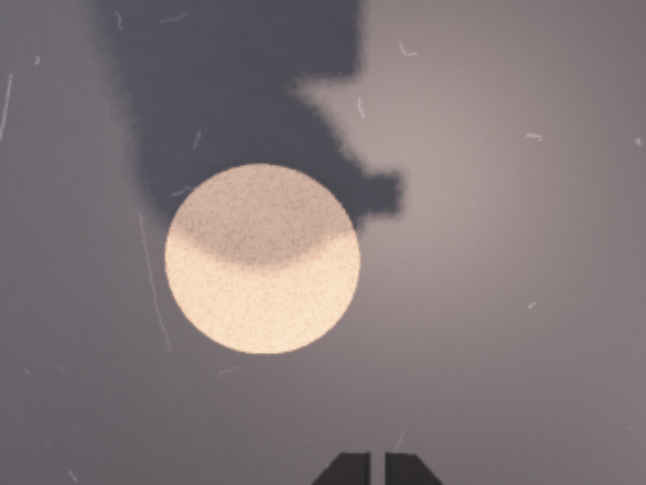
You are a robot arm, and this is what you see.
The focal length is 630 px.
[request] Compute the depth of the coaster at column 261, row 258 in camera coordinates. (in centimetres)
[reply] 28.8 centimetres.
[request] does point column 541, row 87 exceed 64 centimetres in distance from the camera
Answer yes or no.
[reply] No.
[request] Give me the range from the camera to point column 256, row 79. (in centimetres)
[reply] 27.6 centimetres.
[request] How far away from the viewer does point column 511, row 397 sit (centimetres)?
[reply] 30.1 centimetres.
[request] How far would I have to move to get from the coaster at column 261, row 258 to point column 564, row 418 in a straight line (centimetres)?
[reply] 16.4 centimetres.
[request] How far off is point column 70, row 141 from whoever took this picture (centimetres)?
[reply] 28.5 centimetres.
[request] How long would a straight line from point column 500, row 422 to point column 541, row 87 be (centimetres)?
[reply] 15.8 centimetres.
